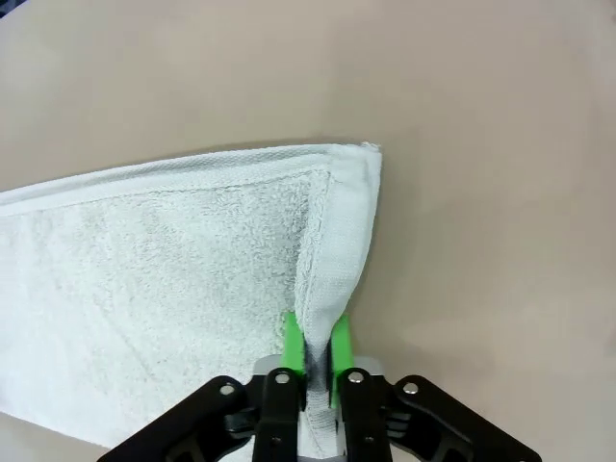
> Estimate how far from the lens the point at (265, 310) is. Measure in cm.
That's 15.6 centimetres.
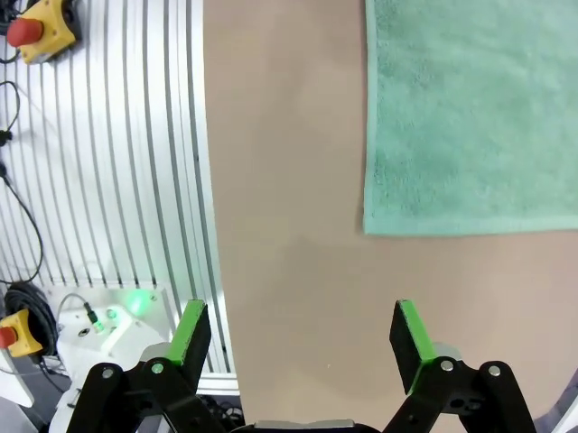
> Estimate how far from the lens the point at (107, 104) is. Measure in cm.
That's 36.7 centimetres.
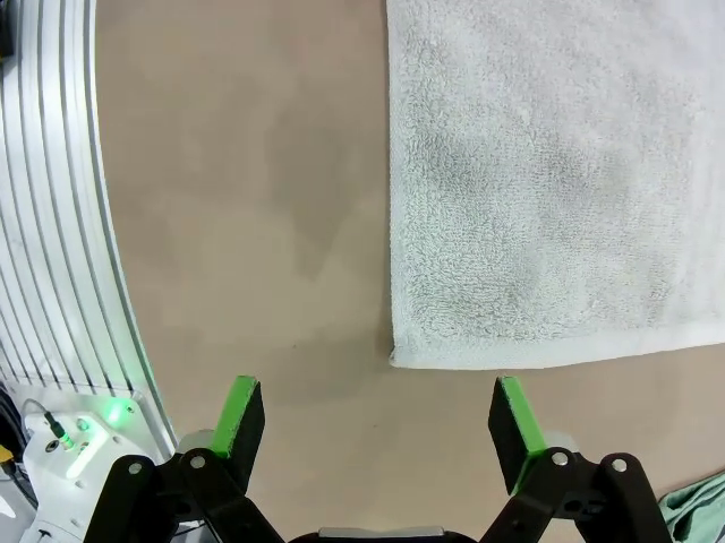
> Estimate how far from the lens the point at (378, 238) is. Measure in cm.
That's 17.1 centimetres.
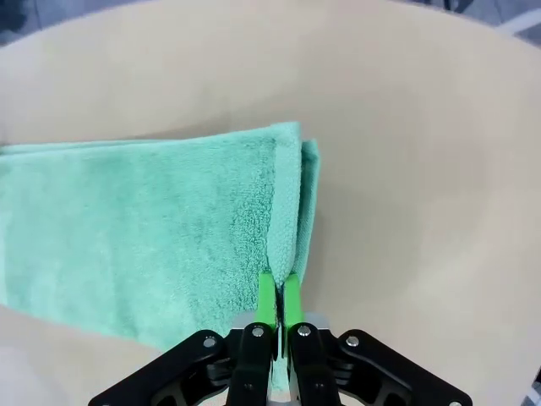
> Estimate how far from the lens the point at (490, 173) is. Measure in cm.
That's 22.5 centimetres.
